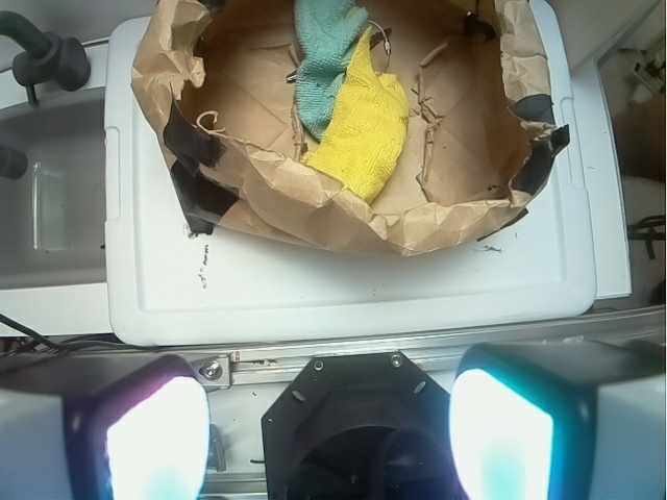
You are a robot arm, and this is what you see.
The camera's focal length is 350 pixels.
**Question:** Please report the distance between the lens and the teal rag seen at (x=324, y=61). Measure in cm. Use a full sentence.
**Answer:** The distance between the lens and the teal rag seen at (x=324, y=61) is 26.0 centimetres.

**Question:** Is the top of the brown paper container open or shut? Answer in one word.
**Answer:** Open

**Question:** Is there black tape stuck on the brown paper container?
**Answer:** Yes, there is.

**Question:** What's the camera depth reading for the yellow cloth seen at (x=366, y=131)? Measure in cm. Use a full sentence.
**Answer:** The camera sees the yellow cloth seen at (x=366, y=131) at a depth of 25.1 centimetres.

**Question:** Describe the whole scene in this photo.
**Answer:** A crumpled brown paper container patched with black tape holds a yellow cloth and a teal cloth, and it sits on a white plastic surface. A grey sink with a dark faucet is on the left. Brightly glowing gripper parts and a black fixture are at the bottom edge.

